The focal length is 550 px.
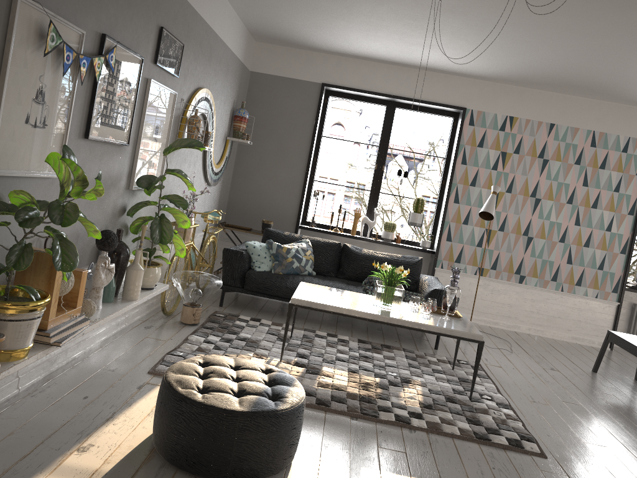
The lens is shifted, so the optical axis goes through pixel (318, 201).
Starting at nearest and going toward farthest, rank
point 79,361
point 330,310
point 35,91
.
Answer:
point 35,91 < point 79,361 < point 330,310

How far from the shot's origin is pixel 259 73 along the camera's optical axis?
7029 mm

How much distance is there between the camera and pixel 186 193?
5.32m

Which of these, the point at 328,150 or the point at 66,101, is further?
the point at 328,150

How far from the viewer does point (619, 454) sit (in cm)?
360

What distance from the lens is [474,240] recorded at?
6.90 m

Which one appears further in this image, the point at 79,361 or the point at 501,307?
the point at 501,307

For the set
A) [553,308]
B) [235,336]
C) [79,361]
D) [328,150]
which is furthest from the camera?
[328,150]

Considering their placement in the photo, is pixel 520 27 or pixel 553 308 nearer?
pixel 520 27

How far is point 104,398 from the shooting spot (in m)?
3.04

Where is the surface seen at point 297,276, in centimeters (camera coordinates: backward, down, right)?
(-555, 76, -22)

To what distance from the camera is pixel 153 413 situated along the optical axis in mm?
2971

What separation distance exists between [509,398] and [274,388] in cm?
239

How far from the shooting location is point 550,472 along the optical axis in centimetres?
315

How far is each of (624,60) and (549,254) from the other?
2.64m

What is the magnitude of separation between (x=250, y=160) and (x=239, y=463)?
16.3 feet

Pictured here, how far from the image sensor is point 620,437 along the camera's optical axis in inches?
154

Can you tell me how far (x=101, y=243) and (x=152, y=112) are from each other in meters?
1.18

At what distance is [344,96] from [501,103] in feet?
6.45

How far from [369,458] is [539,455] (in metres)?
1.15

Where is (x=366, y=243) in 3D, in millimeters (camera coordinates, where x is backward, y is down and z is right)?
(-7276, 559, 629)

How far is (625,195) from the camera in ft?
22.2

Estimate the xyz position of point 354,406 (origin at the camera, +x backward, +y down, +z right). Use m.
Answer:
(-3.51, 1.31, 0.23)
